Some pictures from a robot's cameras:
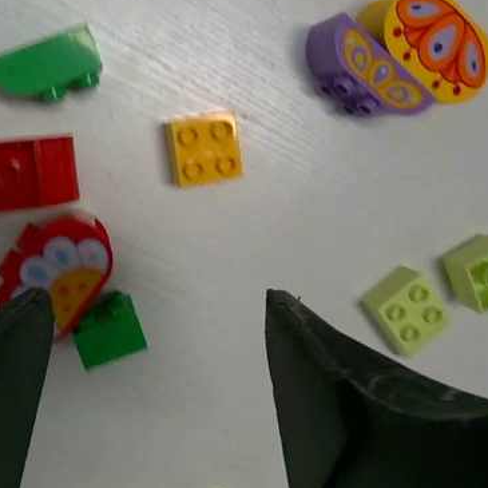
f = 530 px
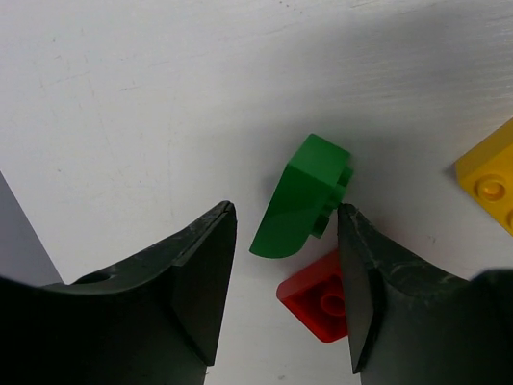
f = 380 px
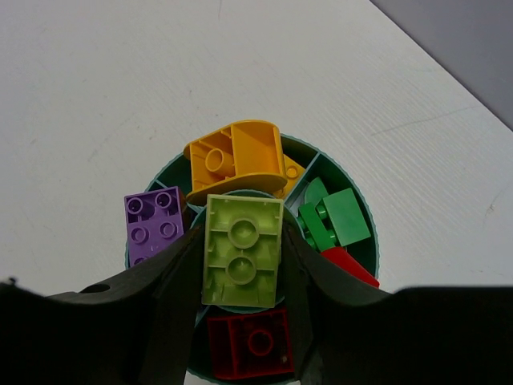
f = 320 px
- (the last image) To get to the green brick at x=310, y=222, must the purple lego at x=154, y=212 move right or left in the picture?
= right
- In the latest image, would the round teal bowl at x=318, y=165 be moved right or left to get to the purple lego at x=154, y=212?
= left
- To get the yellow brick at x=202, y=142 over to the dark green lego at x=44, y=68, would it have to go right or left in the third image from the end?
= left
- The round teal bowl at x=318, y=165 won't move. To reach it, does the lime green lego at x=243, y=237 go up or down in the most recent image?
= up
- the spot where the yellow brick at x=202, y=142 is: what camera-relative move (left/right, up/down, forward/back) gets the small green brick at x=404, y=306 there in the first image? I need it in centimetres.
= left: 11.1, up: 8.2, back: 3.5
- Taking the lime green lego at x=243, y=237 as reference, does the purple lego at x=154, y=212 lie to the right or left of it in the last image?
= left
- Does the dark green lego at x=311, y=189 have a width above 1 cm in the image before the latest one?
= yes
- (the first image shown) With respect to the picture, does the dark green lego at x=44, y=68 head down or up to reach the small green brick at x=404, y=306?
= down
